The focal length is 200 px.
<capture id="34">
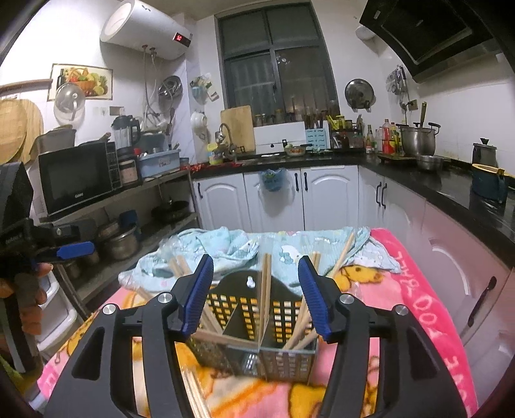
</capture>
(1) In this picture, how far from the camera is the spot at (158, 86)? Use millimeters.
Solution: 1435
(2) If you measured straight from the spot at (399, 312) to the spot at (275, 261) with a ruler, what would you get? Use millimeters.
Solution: 415
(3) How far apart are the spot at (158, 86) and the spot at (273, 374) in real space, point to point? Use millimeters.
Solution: 2103
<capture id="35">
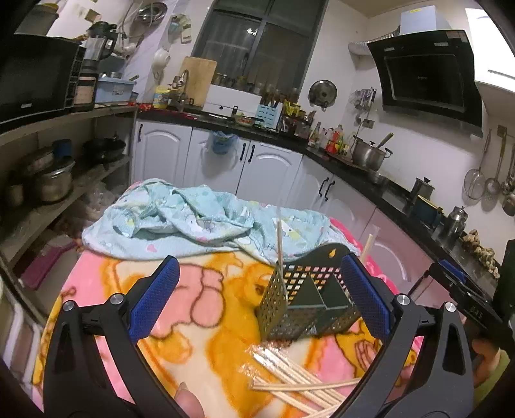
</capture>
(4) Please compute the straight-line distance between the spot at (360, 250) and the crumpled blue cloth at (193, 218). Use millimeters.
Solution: 543
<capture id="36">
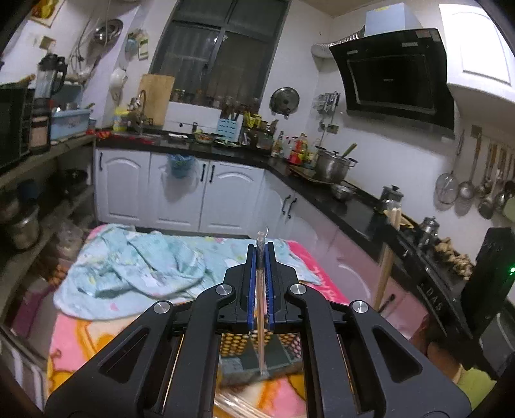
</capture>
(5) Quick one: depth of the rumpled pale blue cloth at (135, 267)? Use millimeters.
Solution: 407
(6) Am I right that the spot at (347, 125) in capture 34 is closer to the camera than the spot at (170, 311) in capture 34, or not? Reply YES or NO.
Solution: NO
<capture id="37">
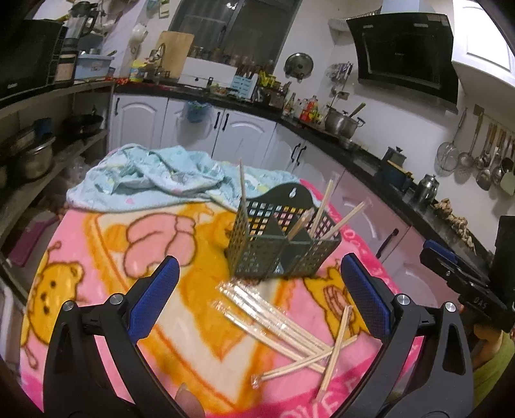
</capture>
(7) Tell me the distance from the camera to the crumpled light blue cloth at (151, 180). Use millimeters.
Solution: 421
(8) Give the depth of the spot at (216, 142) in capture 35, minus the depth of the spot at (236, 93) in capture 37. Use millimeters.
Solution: -435
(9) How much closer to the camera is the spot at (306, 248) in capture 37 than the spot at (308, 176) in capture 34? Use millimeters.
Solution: 991
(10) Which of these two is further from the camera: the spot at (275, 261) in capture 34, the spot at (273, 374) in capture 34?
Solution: spot at (275, 261) in capture 34
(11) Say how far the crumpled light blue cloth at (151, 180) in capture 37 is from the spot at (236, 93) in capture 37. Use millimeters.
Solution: 1535
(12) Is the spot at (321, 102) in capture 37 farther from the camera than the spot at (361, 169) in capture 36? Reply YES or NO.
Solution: YES
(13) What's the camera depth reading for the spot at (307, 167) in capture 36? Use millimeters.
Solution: 1525
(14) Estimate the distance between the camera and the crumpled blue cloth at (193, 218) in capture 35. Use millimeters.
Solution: 463
